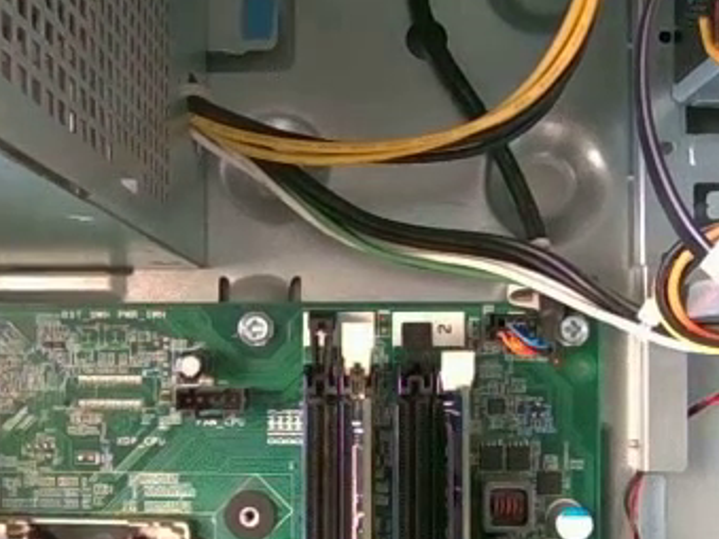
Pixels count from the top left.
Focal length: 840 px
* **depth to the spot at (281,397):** 7.6 inches.
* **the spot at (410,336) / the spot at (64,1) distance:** 4.0 inches.
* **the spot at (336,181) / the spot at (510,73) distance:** 2.0 inches.
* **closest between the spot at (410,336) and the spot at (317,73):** The spot at (410,336).
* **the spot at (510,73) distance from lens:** 8.3 inches.
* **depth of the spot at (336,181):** 8.0 inches.
